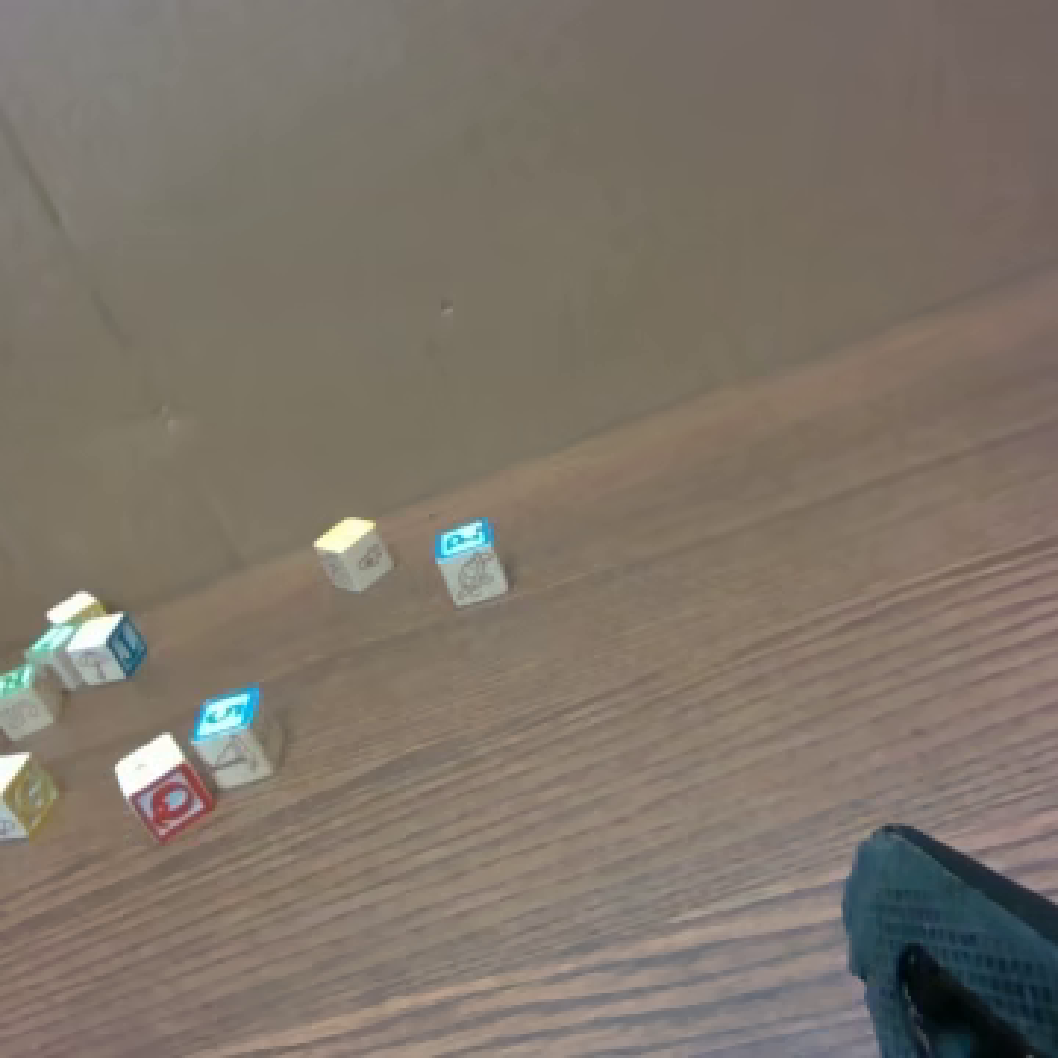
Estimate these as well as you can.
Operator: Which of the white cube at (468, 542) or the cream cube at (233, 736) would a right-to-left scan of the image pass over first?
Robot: The white cube
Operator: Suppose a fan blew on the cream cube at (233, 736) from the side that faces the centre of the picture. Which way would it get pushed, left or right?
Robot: Left
